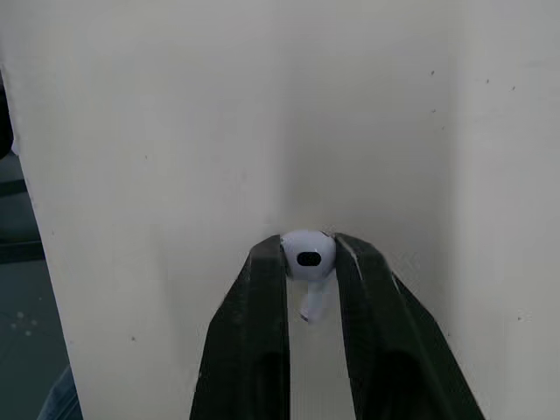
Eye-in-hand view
- camera to the spot at pixel 451,66 longer than camera to the spot at pixel 80,317?
- Nope
- Between the spot at pixel 176,60 and the spot at pixel 150,329, what's closest to the camera? Tell me briefly.
- The spot at pixel 176,60.
- Estimate the camera's range to the spot at pixel 394,160. Tell me briefly.
- About 98 millimeters.
- Give the depth of the spot at pixel 363,257 relative to the camera. Tell me briefly.
- 80 millimeters or so.
- Quick one: depth of the spot at pixel 275,148? Tell me briefly.
- Around 98 millimeters.
- How far would I have to move to get from the spot at pixel 176,60 to the spot at pixel 394,160 in a straight line? Tell me briefly.
- I get 67 millimeters.
- Measure the straight-line distance from the spot at pixel 451,66 to the spot at pixel 150,329. Tell me briefly.
- About 122 millimeters.
